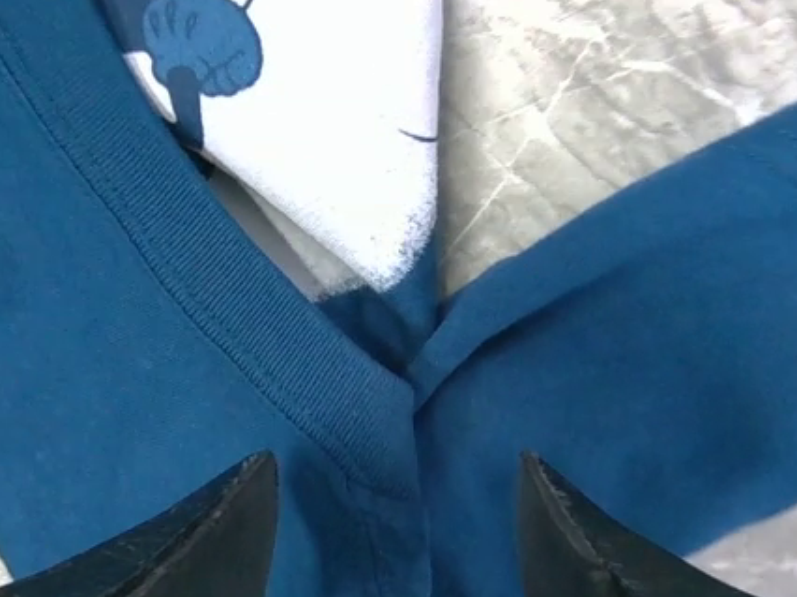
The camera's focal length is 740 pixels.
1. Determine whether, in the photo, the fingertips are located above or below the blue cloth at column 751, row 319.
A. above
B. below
B. below
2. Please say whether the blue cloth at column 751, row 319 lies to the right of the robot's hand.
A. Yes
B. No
A. Yes
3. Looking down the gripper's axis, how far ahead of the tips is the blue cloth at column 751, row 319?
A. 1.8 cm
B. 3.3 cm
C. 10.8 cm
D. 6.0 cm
B. 3.3 cm
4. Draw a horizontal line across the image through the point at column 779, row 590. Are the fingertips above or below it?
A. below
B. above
B. above
